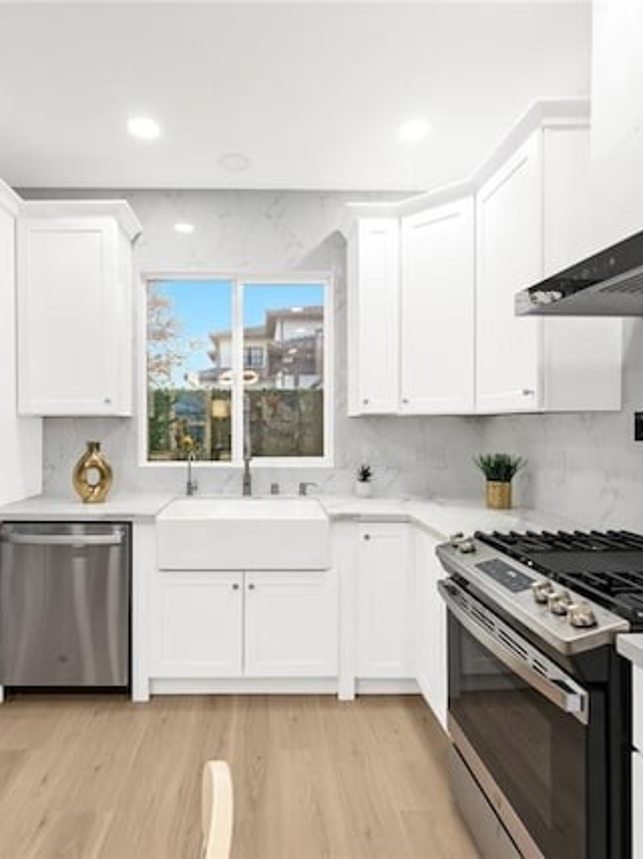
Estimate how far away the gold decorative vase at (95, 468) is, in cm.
332.8
